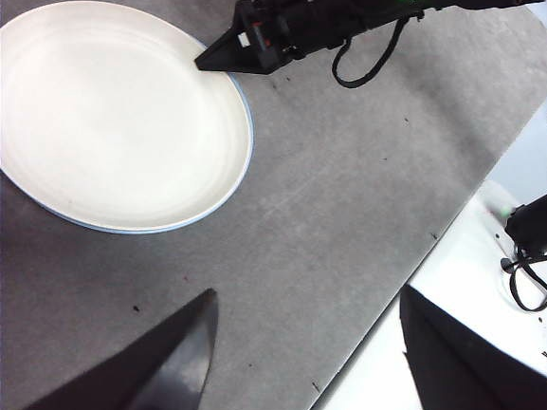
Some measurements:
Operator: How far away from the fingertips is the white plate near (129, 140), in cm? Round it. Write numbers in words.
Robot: thirty centimetres
